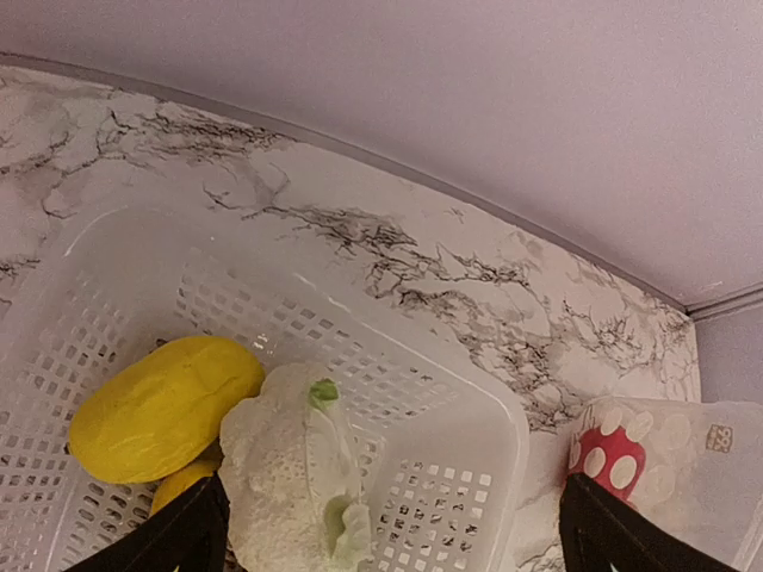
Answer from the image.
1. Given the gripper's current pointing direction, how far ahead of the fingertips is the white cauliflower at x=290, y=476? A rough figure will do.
5 cm in the pointing direction.
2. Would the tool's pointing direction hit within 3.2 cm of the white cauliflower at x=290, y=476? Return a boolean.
False
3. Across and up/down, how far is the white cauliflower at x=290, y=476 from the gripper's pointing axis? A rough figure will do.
It's 4 cm to the left and 5 cm down in the gripper's frame.
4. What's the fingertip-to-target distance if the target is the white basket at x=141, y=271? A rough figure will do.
Something like 16 cm.
